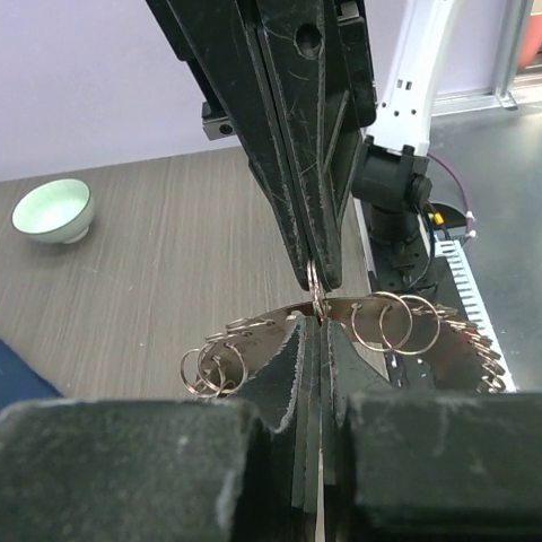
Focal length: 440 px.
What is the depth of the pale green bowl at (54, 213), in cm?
62.1
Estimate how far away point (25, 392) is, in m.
0.507
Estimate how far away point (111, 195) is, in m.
0.711
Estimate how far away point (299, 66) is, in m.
0.135
